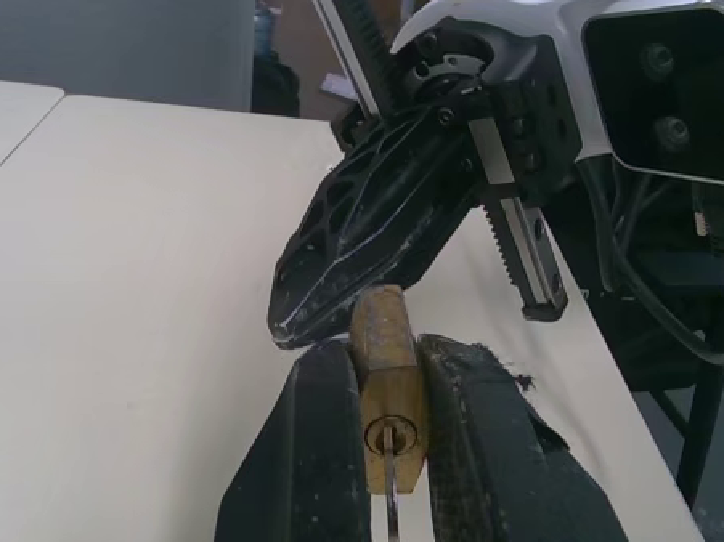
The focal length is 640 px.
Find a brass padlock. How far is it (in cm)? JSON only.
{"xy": [387, 380], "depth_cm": 9.4}
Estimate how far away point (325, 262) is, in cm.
13.7
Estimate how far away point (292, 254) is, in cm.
14.3
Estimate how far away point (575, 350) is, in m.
0.35
